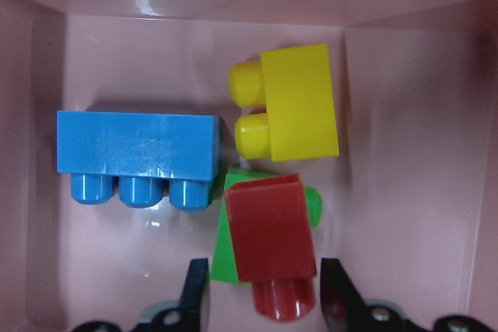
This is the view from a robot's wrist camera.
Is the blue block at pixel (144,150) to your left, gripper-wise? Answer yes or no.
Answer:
Yes
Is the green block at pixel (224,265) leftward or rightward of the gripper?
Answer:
Left!
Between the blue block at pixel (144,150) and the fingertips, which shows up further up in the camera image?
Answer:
In the camera image, the blue block at pixel (144,150) appears further up.
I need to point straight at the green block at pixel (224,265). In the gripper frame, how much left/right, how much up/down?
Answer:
It's 1.9 cm left and 2.1 cm down.
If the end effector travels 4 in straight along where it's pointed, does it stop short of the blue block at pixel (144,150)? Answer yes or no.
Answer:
No
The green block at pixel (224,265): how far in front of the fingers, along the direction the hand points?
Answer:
Estimated 6.1 cm.
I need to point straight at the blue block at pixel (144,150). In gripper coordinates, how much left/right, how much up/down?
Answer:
It's 6.6 cm left and 4.6 cm up.
